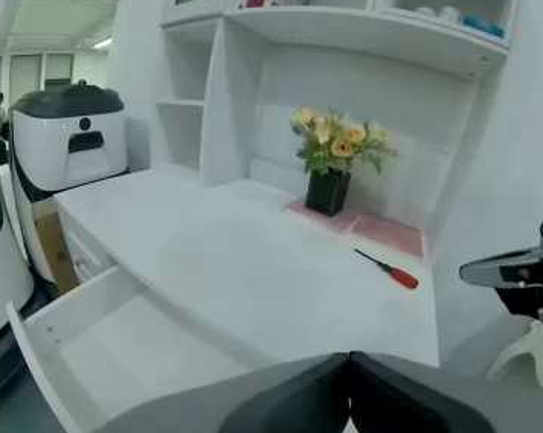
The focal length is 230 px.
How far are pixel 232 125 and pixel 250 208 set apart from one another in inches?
12.44

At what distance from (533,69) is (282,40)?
80.0cm

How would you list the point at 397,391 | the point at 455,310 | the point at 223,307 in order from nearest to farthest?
the point at 397,391
the point at 223,307
the point at 455,310

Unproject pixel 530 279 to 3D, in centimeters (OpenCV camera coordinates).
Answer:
(26.1, 6.1, 13.2)

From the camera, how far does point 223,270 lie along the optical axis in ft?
1.33

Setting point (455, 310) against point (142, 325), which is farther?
point (455, 310)

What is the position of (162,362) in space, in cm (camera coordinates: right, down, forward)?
(-20.6, 24.2, 36.4)

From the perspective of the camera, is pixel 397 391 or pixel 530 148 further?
pixel 530 148

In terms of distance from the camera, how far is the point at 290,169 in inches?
32.86

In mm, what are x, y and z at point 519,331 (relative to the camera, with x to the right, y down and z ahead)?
(959, 459, 490)

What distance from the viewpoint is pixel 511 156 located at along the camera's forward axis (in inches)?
17.09

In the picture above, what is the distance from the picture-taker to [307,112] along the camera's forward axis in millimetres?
491

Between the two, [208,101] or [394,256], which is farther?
[208,101]

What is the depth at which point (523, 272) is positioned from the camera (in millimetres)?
138

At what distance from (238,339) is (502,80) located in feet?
2.12

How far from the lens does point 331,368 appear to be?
0.265ft

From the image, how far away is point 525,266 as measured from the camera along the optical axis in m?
0.14

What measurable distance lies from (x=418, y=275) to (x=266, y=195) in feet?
1.73

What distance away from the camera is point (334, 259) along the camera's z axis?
0.46 meters

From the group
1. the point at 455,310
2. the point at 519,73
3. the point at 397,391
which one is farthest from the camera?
the point at 455,310

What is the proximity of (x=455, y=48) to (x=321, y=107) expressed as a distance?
1.467ft

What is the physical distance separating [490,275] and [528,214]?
2.015ft

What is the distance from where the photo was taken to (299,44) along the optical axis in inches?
28.14
